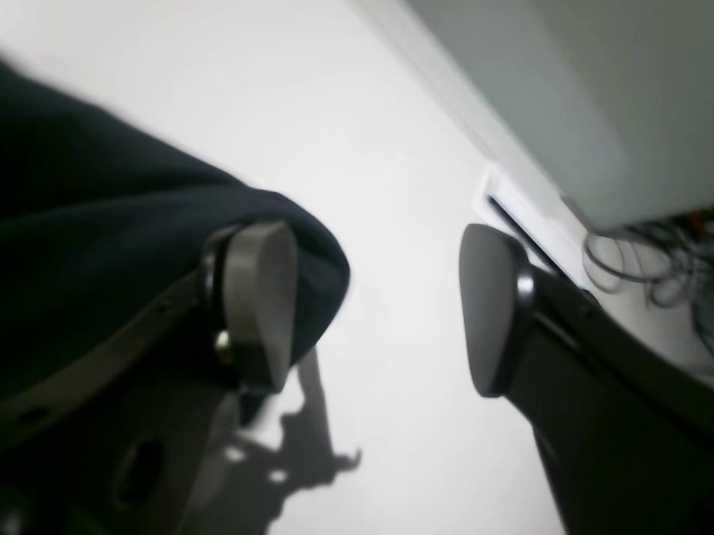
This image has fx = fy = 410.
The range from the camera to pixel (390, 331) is three hundred sixty-four millimetres.
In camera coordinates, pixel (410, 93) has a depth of four hundred six millimetres.
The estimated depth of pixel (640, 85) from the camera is three hundred eighty-four millimetres.
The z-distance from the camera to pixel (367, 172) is three hundred sixty-nine millimetres.
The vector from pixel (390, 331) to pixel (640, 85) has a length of three hundred forty-one millimetres.
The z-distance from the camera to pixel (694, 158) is four hundred seven millimetres.
